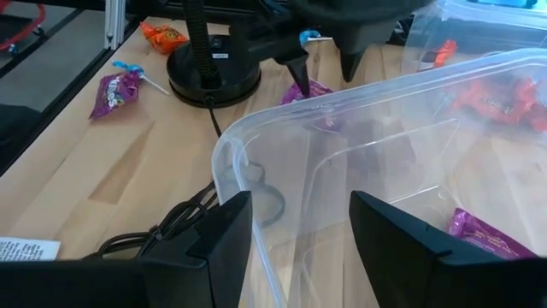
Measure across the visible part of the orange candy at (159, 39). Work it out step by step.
Actual size ≈ 4.1 cm
Edge pixels: (154, 48), (167, 26)
Size in pixels = sqrt((167 - 154)^2 + (48 - 26)^2) = 26 px
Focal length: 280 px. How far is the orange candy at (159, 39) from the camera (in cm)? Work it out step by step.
Distance from the camera = focal length * actual size / size in pixels = 280 * 4.1 / 26 = 44.2 cm
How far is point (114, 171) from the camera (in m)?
0.295
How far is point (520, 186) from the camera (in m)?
0.300
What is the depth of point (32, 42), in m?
1.827
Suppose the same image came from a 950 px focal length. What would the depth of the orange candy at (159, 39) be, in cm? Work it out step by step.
Distance from the camera = focal length * actual size / size in pixels = 950 * 4.1 / 26 = 149.8 cm
